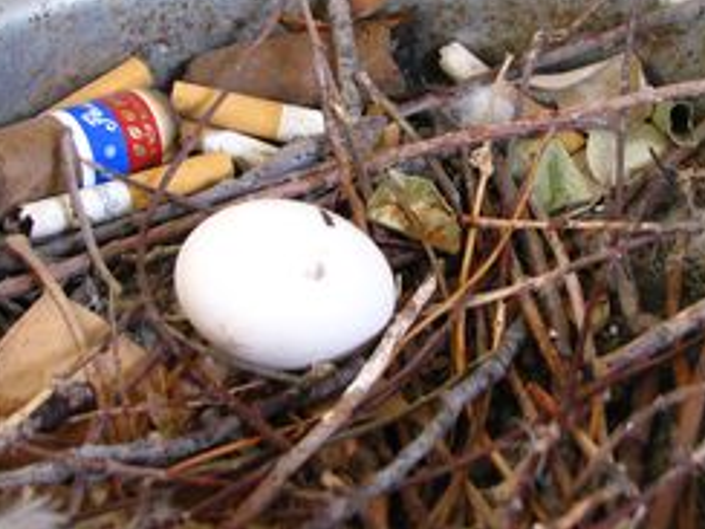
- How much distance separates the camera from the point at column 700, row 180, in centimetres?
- It's about 40.3 cm away.
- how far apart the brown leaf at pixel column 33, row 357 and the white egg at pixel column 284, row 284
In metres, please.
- About 0.048 m.
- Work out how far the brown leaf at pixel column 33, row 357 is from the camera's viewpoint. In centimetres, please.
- Roughly 35.8 cm from the viewpoint.
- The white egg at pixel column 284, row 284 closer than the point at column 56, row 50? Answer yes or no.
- yes
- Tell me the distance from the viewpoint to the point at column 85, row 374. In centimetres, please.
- Maybe 35.7 cm.
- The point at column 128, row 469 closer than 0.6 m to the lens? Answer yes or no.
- yes
